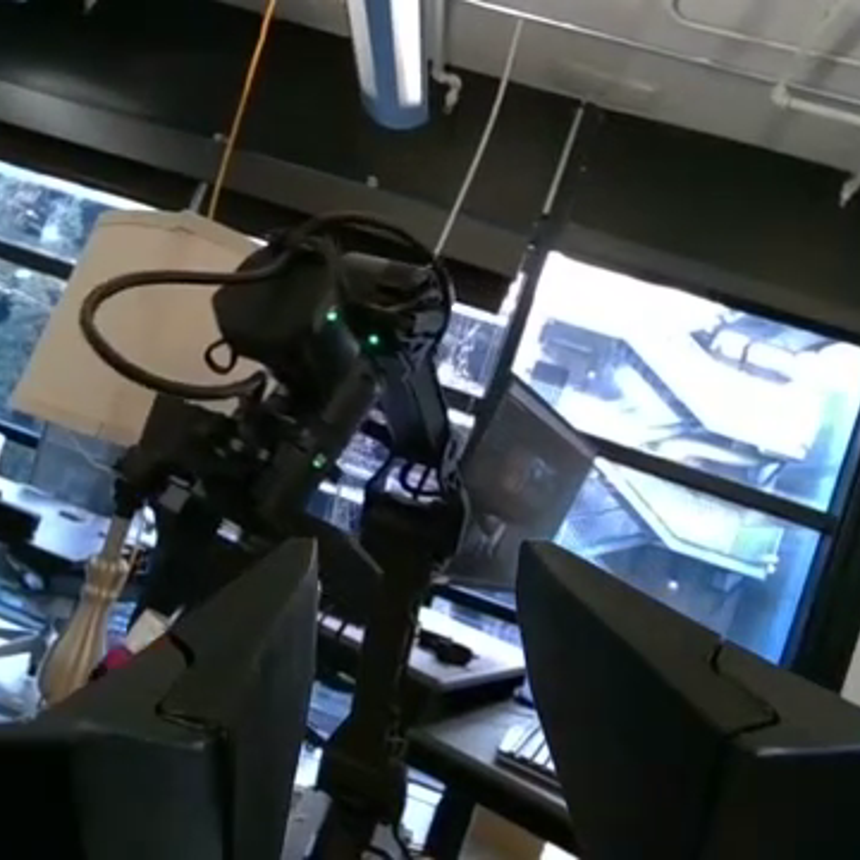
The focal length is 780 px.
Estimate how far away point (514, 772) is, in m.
1.107
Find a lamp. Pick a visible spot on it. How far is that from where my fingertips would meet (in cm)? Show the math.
Where the fingertips would meet: at (416, 573), depth ≈ 11.0 cm
Lamp: at (397, 84), depth ≈ 235.7 cm
Forward = object depth - fingertip depth = 235.7 - 11.0 = 224.7 cm
Right of the fingertips ≈ 15.4 cm
Down from the fingertips ≈ -109.9 cm
Total distance = sqrt(forward^2 + right^2 + down^2) = sqrt(224.7^2 + 15.4^2 + (-109.9)^2) = 250.6 cm
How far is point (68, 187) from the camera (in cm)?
387.4
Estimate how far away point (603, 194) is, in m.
3.501
